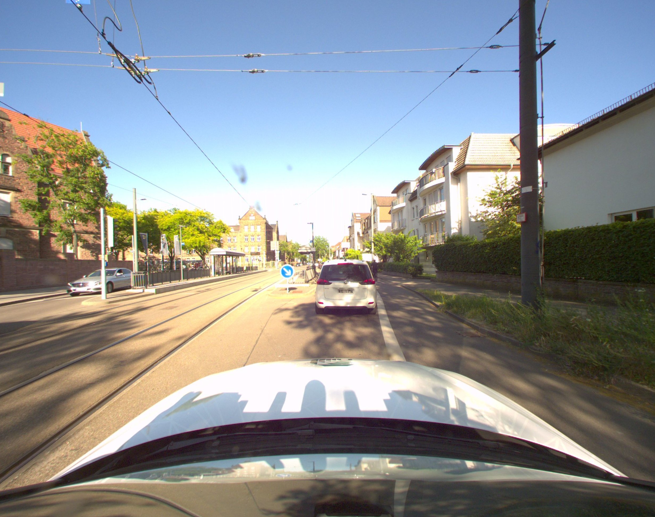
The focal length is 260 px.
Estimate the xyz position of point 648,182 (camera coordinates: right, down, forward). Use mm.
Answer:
(12168, -2822, 9731)

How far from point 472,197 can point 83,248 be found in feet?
145

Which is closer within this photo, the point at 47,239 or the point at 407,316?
the point at 407,316

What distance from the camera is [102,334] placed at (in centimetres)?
595

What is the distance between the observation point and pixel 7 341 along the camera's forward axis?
571 centimetres

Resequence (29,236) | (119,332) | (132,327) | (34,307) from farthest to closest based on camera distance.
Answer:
(29,236), (34,307), (132,327), (119,332)

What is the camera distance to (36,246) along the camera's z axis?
28438 mm

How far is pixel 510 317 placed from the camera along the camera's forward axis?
546 cm

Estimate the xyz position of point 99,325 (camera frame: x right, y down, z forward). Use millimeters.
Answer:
(-6245, 1806, 7030)

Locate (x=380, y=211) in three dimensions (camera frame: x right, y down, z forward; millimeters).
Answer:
(9699, -8463, 46923)

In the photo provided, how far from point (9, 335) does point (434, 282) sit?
56.4 feet

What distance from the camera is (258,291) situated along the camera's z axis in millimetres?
14279

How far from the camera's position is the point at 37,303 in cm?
1169

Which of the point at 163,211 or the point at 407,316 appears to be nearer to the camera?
the point at 407,316

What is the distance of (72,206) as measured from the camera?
2782 cm

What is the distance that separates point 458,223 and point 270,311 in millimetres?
19455

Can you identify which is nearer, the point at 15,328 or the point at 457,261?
the point at 15,328

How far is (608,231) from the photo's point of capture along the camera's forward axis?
679 cm

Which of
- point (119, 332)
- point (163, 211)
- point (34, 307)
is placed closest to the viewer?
point (119, 332)

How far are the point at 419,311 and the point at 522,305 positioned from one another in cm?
337

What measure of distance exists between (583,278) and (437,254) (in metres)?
8.20

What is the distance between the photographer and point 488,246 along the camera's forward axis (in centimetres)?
1131

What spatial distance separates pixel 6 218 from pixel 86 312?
101 feet
